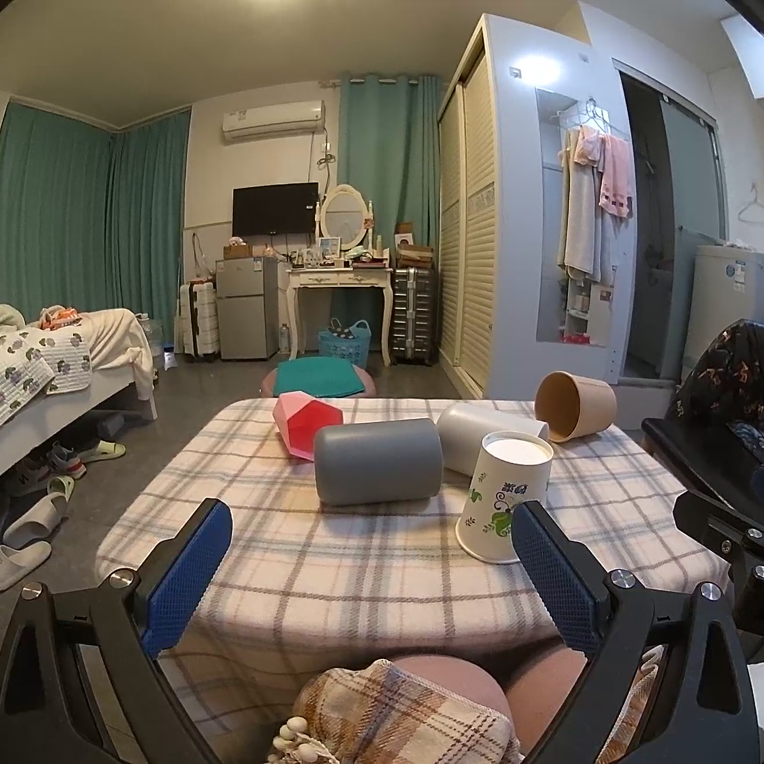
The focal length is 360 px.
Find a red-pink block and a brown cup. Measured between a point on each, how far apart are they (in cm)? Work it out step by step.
Red-pink block: at (300, 415), depth ≈ 35.9 cm
Brown cup: at (568, 417), depth ≈ 43.1 cm
Gap across the image ≈ 33.3 cm
Depth gap = 43.1 - 35.9 = 7.2 cm
Total distance = √(gap across the image² + depth gap²) = √(33.3² + 7.2²) = 34.1 cm
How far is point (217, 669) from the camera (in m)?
0.194
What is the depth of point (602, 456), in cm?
37.2
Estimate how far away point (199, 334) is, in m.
2.640
